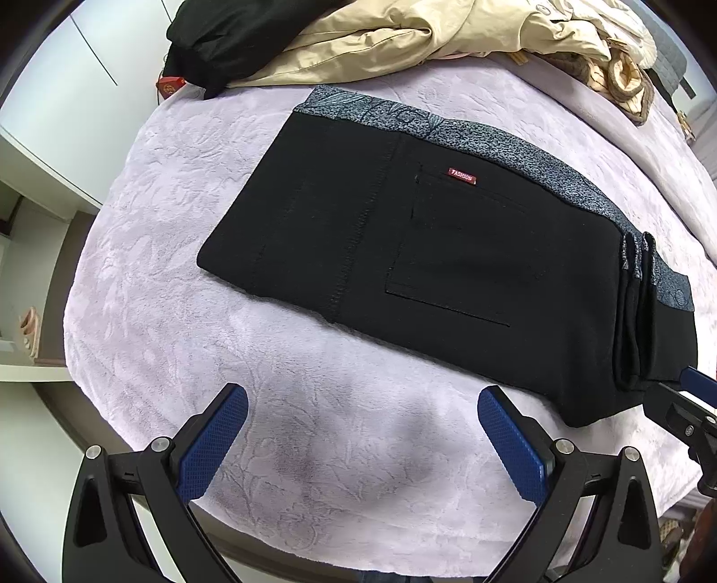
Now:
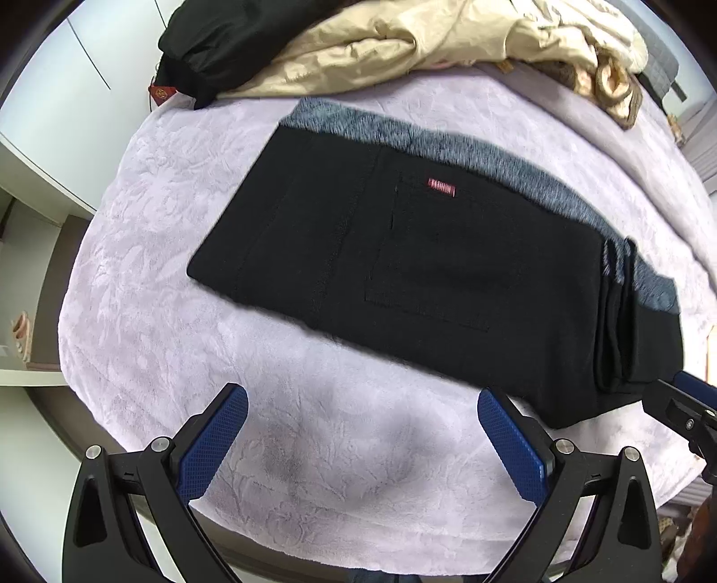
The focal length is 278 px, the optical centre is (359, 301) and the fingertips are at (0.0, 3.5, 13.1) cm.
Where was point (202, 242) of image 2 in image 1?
[213, 231]
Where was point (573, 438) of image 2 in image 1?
[580, 438]
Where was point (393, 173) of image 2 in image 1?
[413, 162]
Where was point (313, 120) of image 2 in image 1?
[328, 108]
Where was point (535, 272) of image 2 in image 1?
[557, 266]
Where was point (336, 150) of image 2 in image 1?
[353, 138]
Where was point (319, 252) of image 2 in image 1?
[338, 242]
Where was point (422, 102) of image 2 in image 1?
[439, 92]
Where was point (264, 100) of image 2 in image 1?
[277, 89]
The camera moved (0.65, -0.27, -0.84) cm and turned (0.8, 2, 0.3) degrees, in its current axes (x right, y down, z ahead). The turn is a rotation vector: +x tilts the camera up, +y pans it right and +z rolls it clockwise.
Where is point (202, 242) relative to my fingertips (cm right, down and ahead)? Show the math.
In image 1: (213, 231)
Lens distortion: too large to triangulate
Depth ≈ 17.5 cm
Right of the camera ≈ -11.4 cm
Down from the camera ≈ -4.3 cm
Offset = (right, down, depth) - fingertips = (-11.4, -4.3, 17.5) - (0.0, 3.5, 13.1) = (-11.4, -7.8, 4.4) cm
Is that point where the fingertips would close? no
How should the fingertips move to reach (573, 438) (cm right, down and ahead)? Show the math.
In image 1: (580, 438)
Lens distortion: too large to triangulate
Depth ≈ 17.4 cm
Right of the camera ≈ 19.7 cm
Down from the camera ≈ 12.5 cm
Offset = (right, down, depth) - fingertips = (19.7, 12.5, 17.4) - (0.0, 3.5, 13.1) = (19.7, 9.0, 4.3) cm
Is that point where the fingertips would close? no
